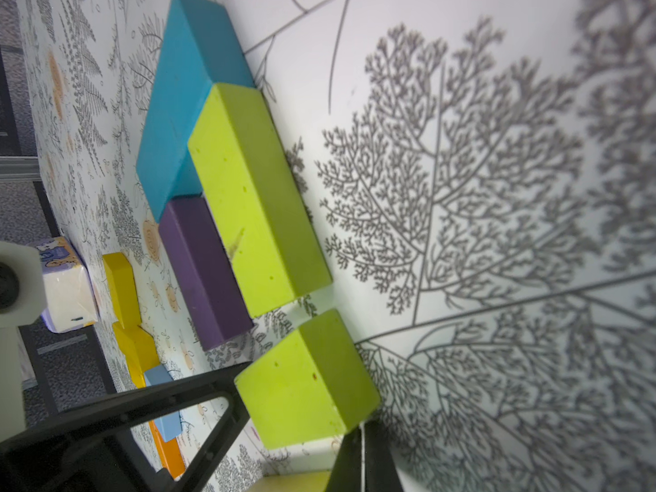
1. Self-check: in my camera frame, up or down to aim at the tilted lime block? Reply in plain English.
Nudge it up.
2. lateral delta fingertips to the tilted lime block
Measure in cm. Reply in plain English.
Roughly 1.5 centimeters to the left for the tilted lime block.
